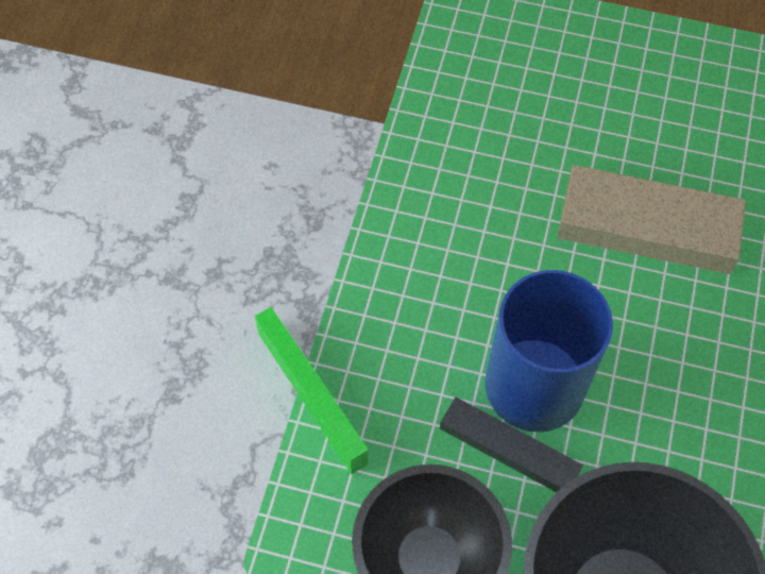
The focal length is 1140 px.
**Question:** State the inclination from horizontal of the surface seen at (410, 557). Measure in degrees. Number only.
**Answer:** 0

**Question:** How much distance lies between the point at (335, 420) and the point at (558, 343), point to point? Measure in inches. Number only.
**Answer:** 5.6

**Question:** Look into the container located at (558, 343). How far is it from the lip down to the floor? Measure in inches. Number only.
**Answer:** 3.3

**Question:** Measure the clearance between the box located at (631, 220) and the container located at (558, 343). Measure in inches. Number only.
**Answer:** 2.8

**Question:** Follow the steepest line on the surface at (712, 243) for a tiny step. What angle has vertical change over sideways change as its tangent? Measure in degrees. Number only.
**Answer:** 0

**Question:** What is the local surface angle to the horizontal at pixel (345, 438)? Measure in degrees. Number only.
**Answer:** 1

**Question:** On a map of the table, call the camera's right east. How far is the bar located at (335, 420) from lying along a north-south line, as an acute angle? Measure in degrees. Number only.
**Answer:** 34

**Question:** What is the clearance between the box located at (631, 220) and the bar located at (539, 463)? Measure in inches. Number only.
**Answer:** 5.1

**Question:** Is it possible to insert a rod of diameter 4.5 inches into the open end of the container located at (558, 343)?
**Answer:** No

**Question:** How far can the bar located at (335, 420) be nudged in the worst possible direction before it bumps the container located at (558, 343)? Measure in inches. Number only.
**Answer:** 3.1

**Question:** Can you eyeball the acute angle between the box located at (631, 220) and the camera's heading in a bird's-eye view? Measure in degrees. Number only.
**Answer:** 77

